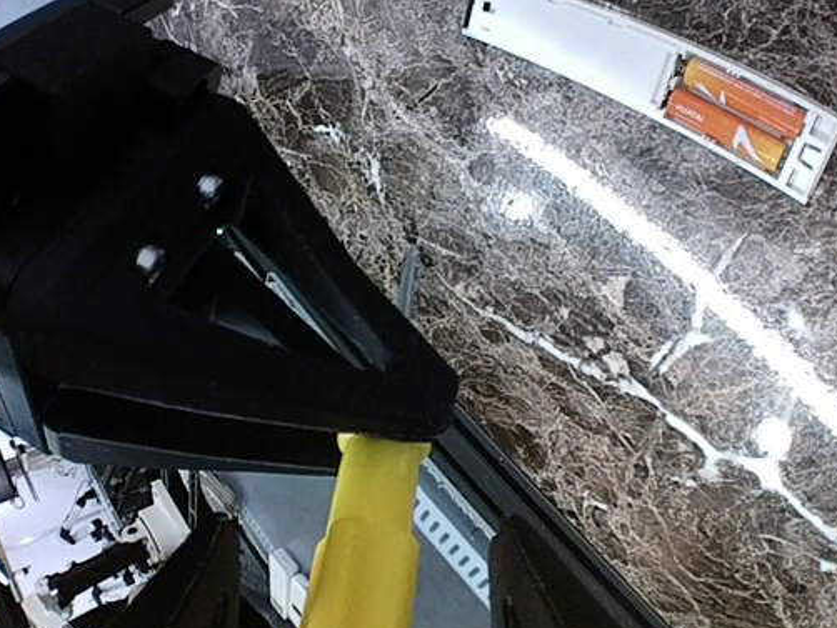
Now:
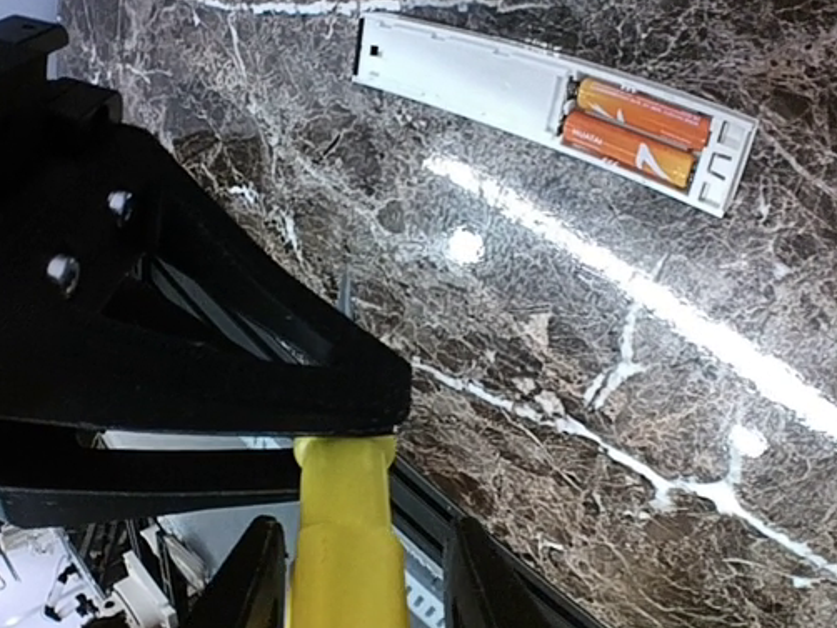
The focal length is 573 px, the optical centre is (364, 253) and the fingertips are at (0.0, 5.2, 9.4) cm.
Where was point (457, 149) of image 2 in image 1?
[556, 110]
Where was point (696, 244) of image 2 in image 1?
[774, 226]
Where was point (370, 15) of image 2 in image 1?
out of view
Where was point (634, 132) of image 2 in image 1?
[733, 114]
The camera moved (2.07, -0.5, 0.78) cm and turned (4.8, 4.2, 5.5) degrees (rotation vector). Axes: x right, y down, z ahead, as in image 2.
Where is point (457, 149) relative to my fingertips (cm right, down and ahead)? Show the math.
Match in image 1: (556, 110)
Lens distortion: too large to triangulate
Depth by eye ≈ 22.8 cm
Right of the camera = (x - centre x) * depth / focal length = (457 - 364) * 22.8 / 573 = 3.7 cm
Down from the camera = (y - centre y) * depth / focal length = (149 - 253) * 22.8 / 573 = -4.1 cm
Offset = (right, down, depth) - fingertips = (3.7, -4.1, 22.8) - (0.0, 5.2, 9.4) = (3.7, -9.3, 13.4) cm
Between the fingers? no
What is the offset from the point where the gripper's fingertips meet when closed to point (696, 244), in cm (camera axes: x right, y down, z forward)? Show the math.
Match in image 1: (774, 226)
Lens distortion: too large to triangulate
Depth by eye ≈ 17.0 cm
Right of the camera ≈ 11.1 cm
Down from the camera ≈ -0.3 cm
Offset = (right, down, depth) - fingertips = (11.1, -0.3, 17.0) - (0.0, 5.2, 9.4) = (11.1, -5.5, 7.6) cm
Between the fingers? no
